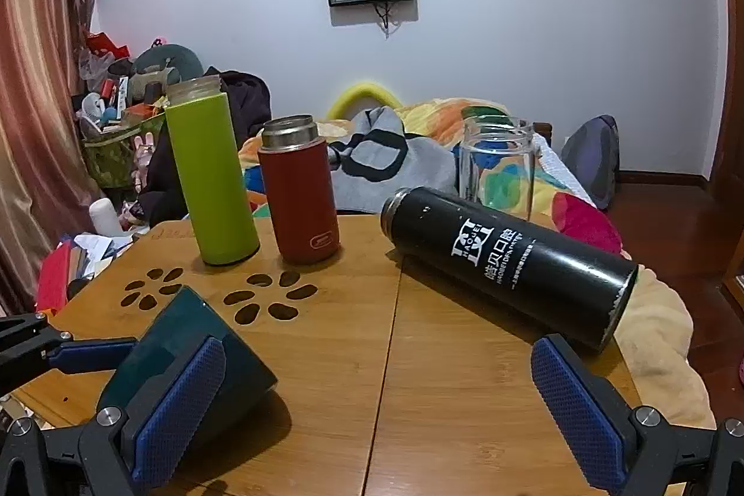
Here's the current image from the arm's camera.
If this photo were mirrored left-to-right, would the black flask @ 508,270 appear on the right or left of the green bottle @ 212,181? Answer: Left
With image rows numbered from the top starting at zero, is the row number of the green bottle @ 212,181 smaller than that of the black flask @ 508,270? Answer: Yes
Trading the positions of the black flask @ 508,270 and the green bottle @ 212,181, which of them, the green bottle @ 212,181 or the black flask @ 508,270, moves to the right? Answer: The green bottle
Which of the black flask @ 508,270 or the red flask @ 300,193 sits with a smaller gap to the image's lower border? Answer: The black flask
